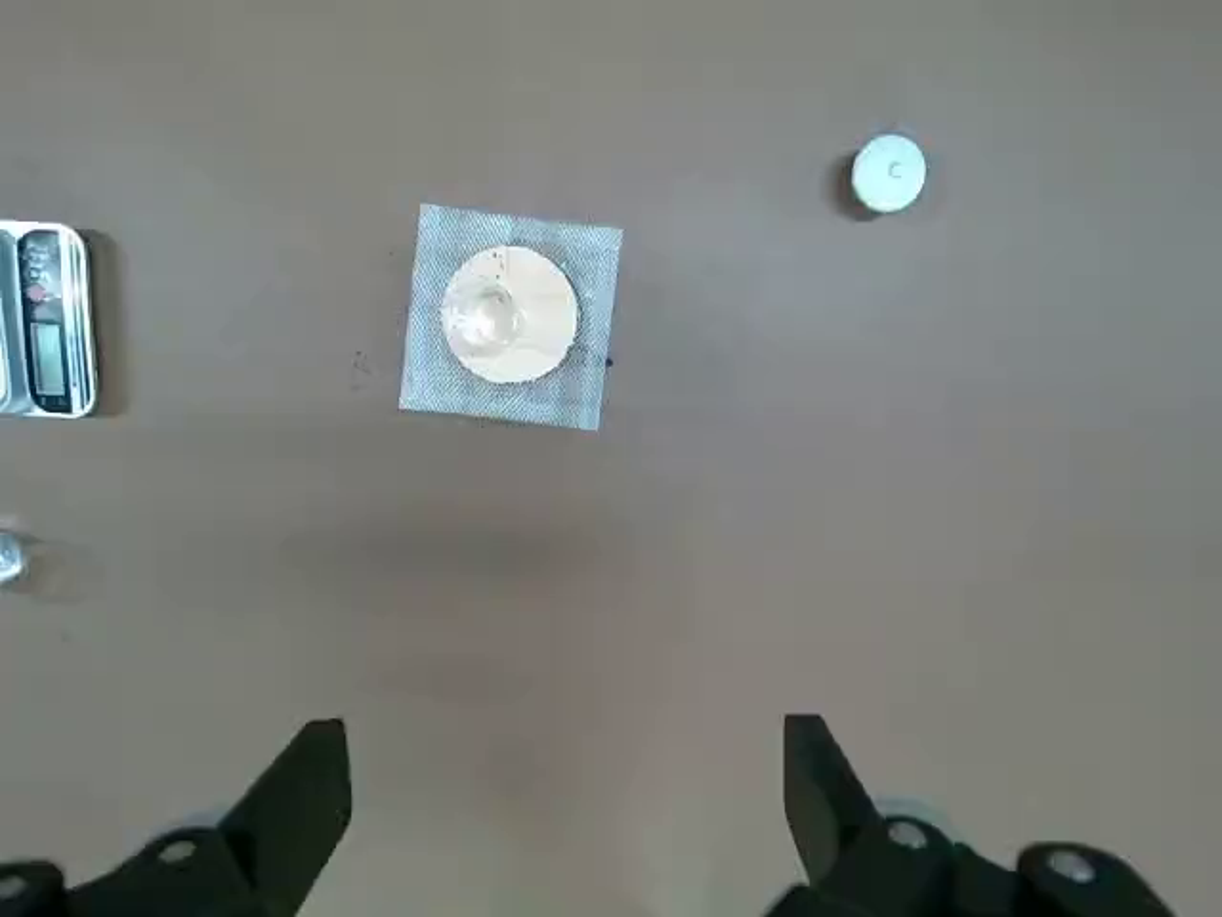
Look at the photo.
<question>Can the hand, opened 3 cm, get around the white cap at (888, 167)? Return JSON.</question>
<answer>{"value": false}</answer>
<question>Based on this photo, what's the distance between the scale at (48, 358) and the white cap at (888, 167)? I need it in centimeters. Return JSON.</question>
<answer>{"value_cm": 65.0}</answer>
